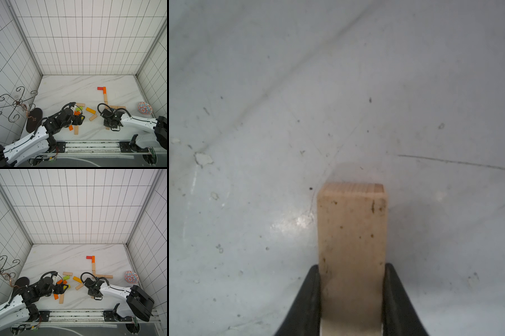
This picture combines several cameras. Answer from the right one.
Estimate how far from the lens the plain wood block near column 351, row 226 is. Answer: The depth is 0.075m.
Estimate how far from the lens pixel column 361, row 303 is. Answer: The depth is 0.079m.
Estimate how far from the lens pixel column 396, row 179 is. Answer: The depth is 0.084m.
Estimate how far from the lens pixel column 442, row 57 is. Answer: The depth is 0.071m.
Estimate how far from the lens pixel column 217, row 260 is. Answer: The depth is 0.110m.
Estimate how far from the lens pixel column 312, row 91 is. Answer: The depth is 0.082m.
